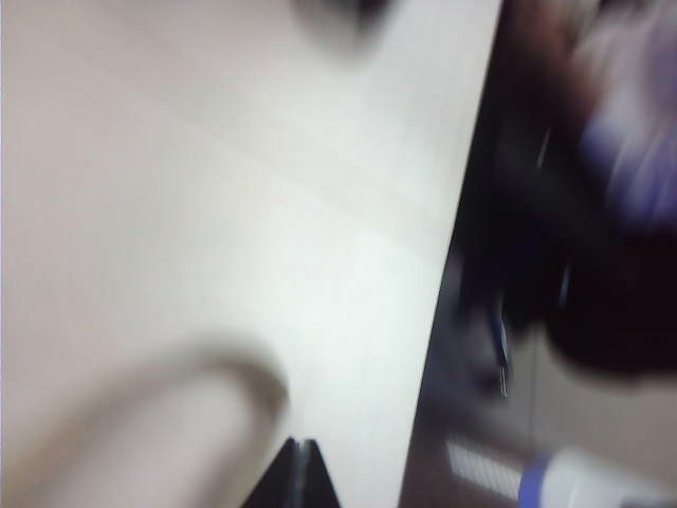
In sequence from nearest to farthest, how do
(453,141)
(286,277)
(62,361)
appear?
(62,361), (286,277), (453,141)

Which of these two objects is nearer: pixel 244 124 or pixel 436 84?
pixel 244 124

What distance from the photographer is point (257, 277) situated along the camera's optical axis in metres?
0.245

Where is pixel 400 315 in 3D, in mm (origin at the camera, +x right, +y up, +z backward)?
(31, -35, -278)

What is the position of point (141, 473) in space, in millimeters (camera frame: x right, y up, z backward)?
(-86, -91, -202)

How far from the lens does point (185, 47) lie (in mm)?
254

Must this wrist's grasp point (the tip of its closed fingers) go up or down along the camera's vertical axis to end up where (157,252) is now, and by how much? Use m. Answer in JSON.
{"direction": "up", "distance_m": 0.039}

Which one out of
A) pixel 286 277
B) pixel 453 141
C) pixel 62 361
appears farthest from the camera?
pixel 453 141

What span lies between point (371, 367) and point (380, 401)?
0.018 metres

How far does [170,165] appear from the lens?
238 mm

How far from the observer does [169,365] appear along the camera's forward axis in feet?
0.712

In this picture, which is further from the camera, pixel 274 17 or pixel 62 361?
pixel 274 17

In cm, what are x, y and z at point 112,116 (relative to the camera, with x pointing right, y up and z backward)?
(-11.2, 6.6, -23.0)

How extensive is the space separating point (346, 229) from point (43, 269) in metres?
0.148

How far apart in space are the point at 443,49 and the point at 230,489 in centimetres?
31.5

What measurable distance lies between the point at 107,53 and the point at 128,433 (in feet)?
0.582

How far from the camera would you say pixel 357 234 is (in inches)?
10.98

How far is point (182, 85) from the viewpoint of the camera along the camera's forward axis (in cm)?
25.0

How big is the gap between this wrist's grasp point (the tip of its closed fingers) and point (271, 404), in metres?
0.144

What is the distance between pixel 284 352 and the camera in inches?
9.51

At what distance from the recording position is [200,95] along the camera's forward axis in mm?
253

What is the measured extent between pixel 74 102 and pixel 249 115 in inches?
3.27

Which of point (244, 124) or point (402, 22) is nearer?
point (244, 124)

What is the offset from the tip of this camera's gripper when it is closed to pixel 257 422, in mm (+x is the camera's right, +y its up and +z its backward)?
(-33, -41, -132)

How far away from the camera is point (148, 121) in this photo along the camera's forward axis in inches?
9.34

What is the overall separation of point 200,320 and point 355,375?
86 millimetres

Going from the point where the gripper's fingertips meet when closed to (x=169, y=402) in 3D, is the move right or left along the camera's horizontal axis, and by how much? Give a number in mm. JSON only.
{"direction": "left", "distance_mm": 69}
